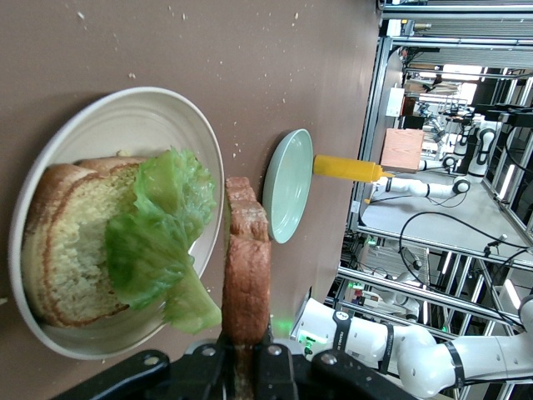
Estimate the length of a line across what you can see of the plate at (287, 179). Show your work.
Real size ≈ 18.5 cm
Opposite edges: (274, 239), (299, 129)
Size in the image = √((299 - 274)² + (239 - 129)²) = 113 px
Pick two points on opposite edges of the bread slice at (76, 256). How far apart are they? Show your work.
Real size ≈ 9.8 cm
Opposite edges: (69, 325), (86, 160)
Size in the image = √((86 - 69)² + (325 - 160)²) = 166 px
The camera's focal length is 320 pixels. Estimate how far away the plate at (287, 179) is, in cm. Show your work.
Distance from the camera = focal length × real size / size in the image = 320 × 18.5 / 113 = 52.4 cm
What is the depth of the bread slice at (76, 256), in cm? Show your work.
Distance from the camera = focal length × real size / size in the image = 320 × 9.8 / 166 = 18.9 cm
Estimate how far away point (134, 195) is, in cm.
21.3
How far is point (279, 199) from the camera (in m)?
0.563
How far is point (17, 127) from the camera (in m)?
0.167
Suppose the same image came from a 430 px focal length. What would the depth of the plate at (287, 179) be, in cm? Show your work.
Distance from the camera = focal length × real size / size in the image = 430 × 18.5 / 113 = 70.4 cm
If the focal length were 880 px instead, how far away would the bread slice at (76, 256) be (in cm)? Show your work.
Distance from the camera = focal length × real size / size in the image = 880 × 9.8 / 166 = 52.0 cm
